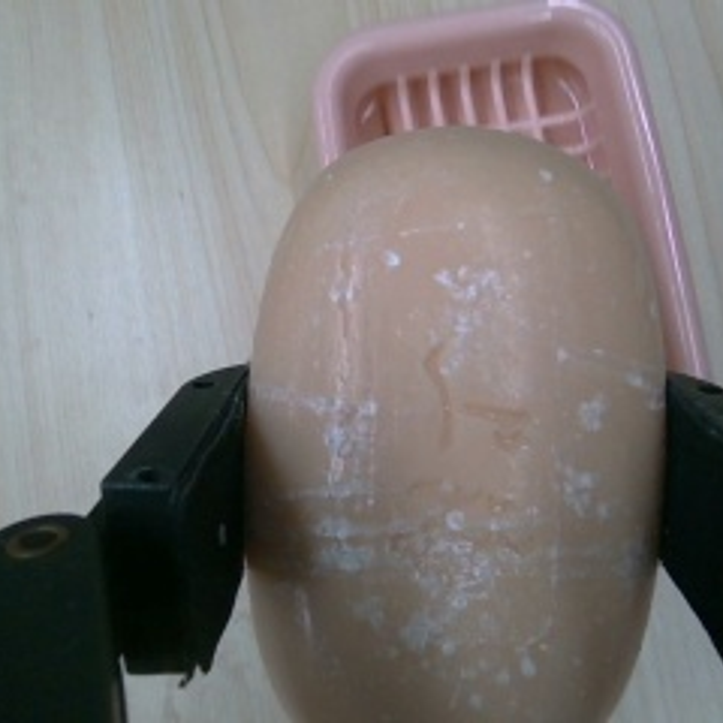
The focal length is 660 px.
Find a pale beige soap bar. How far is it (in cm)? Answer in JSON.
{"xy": [456, 441], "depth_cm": 7.3}
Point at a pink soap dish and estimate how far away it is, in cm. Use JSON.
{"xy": [525, 67], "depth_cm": 17.2}
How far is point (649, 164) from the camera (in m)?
0.162
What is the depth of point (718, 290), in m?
0.191
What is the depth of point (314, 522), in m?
0.077
